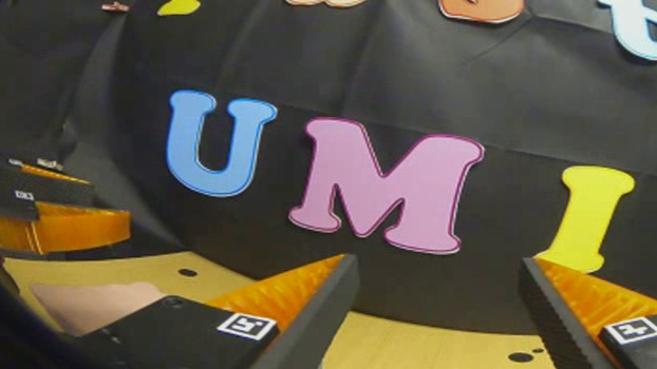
**Question:** I want to know how far the spot at pixel column 650, row 158 is from the camera. [cm]
**Answer:** 39.6

**Question:** What's the spatial distance between the spot at pixel column 555, row 194 and the spot at pixel column 580, row 234? [cm]
**Answer:** 11.7

**Question:** At what distance from the camera does the spot at pixel column 580, row 234 appear? [cm]
**Answer:** 48.0

**Question:** What is the distance between the camera and the spot at pixel column 555, row 194? [cm]
**Answer:** 49.7

**Question:** From the camera, how far is the spot at pixel column 179, row 243? [cm]
**Answer:** 83.8

**Question:** Depth estimate for the spot at pixel column 440, row 255, please. [cm]
**Answer:** 60.2

**Question:** What's the range from the camera to the spot at pixel column 325, row 116? [cm]
**Answer:** 67.0

**Question:** distance from camera to the spot at pixel column 220, row 93? [cm]
**Answer:** 74.6

